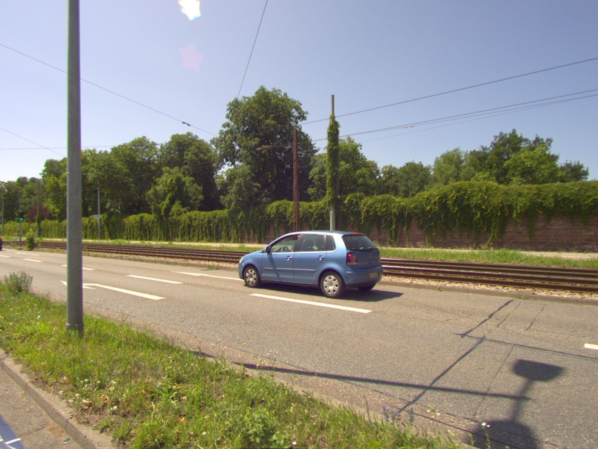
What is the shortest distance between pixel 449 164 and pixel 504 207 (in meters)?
51.4

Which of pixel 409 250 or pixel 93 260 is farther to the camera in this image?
pixel 93 260

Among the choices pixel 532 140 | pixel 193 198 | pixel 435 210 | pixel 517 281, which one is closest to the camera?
pixel 517 281

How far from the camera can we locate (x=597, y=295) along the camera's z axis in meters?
8.35

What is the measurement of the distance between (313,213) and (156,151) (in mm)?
32195

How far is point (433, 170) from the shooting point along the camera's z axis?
67.8 m

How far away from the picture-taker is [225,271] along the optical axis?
13.6 metres

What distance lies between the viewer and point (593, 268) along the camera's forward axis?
12.5 meters

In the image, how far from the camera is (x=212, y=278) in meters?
11.4

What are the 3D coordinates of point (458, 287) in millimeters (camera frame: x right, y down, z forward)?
(3734, 1433, 9005)

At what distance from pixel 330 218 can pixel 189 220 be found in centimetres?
1664

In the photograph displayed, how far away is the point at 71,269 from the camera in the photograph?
46.8 ft

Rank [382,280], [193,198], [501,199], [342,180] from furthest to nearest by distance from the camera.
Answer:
[193,198]
[342,180]
[501,199]
[382,280]

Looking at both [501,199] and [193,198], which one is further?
[193,198]

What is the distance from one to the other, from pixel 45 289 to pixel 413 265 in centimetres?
853

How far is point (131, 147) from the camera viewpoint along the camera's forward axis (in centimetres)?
5245

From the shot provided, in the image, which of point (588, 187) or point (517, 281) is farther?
point (588, 187)

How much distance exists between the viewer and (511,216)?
66.0 ft

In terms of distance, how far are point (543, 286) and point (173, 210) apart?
34.6 m

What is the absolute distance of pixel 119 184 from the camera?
46.6 m

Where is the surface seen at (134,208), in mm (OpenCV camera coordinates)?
(-23566, -2140, 52009)

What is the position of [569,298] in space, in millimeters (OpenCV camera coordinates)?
(5395, 1444, 7787)

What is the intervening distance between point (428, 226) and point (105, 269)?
17.4m
